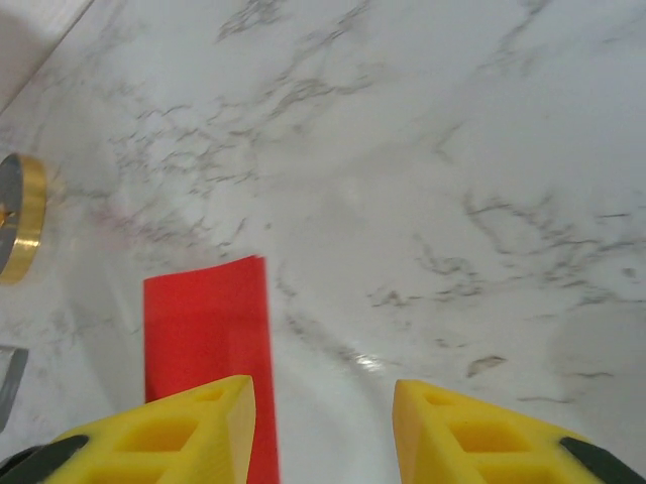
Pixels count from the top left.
Estimate how far from the lens the spot at pixel <632, 163> is.
A. 502 mm
B. 197 mm
C. 124 mm
D. 315 mm
C
closest to cam between the spot at pixel <465, 128> and the spot at pixel <536, 333>?
A. the spot at pixel <536, 333>
B. the spot at pixel <465, 128>
A
For this image, is the camera closer to the spot at pixel <310, 278> or not, when compared with the spot at pixel <106, 173>?
A. No
B. Yes
B
